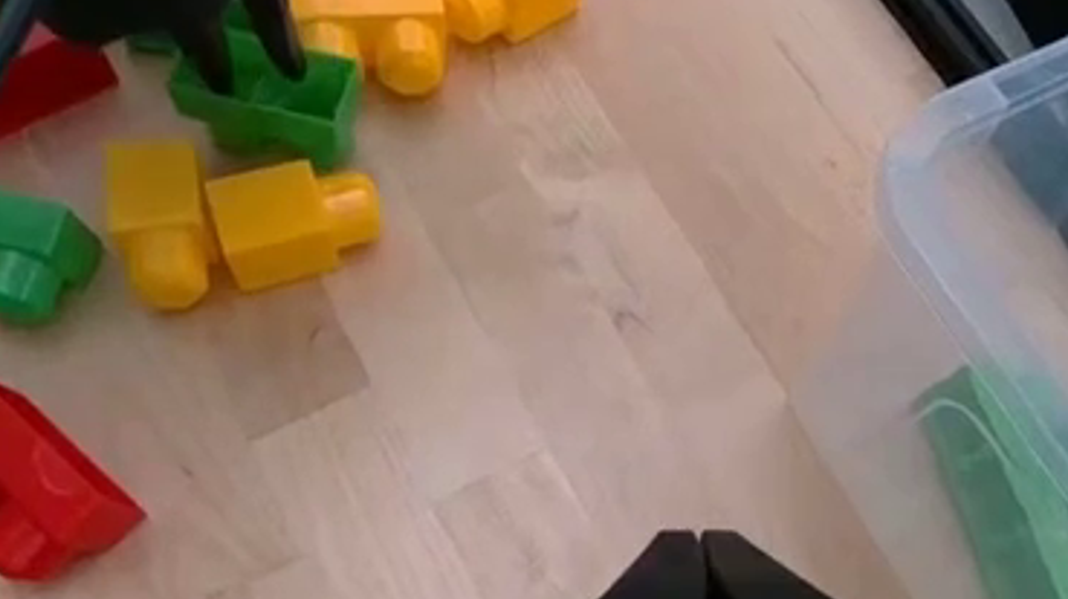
1. From the camera's perspective, is 'to the left of the smaller yellow block located at [293, 215]' a wrong description of where the red block located at [4, 470] is?
no
2. Which way should the gripper drift, right or left, to bump into the smaller yellow block located at [293, 215]?
left
3. Does a rightward nudge carry the red block located at [4, 470] toward the centre or away from the centre of the image?
toward the centre
